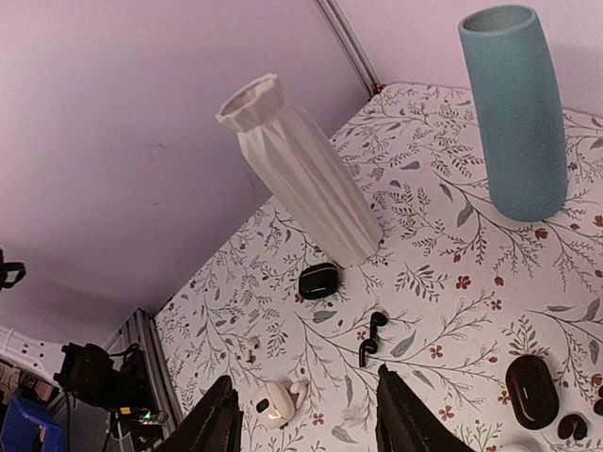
The point at 444,183 sits 403 mm from the camera.
The segment joining the point at 236,330 and the closed black case at 318,280 has a length of 153 mm.
When the closed black case at 318,280 and the black earbuds at 371,336 are compared by camera distance, the farther is the closed black case.
